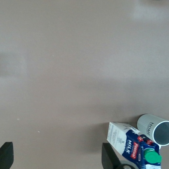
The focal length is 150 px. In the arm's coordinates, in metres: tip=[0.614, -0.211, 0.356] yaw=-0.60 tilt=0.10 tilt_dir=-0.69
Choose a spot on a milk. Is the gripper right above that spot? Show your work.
Milk: pixel (132, 144)
Where the gripper would land: (53, 103)
Offset right in the picture ≈ 0.212 m
Offset up in the picture ≈ -0.102 m
Picture right, in the arm's axes = (cos(yaw), sin(yaw)) = (cos(-0.60), sin(-0.60)) = (0.825, -0.565)
Picture up, in the arm's axes = (-sin(yaw), cos(yaw)) = (0.565, 0.825)
Move = offset right * picture right + offset up * picture up = 0.212 * (0.825, -0.565) + (-0.102) * (0.565, 0.825) = (0.117, -0.204) m
Target = tip + move = (0.614, -0.211) + (0.117, -0.204) = (0.731, -0.415) m
Length of the move = sqrt(0.117^2 + (-0.204)^2) = 0.235 m
Lined up (within 0.02 m)? 0.235 >= 0.02, so no
